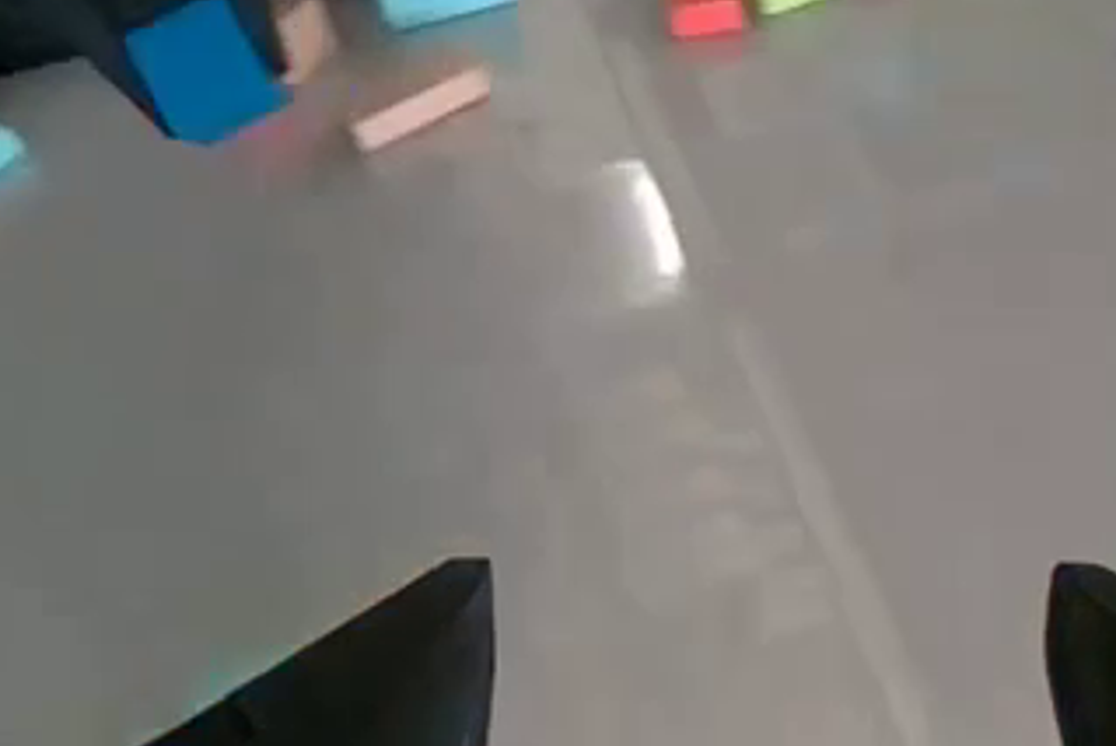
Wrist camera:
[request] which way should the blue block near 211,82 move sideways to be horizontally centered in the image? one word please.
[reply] right
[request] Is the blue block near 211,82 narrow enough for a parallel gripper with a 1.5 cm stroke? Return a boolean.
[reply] false
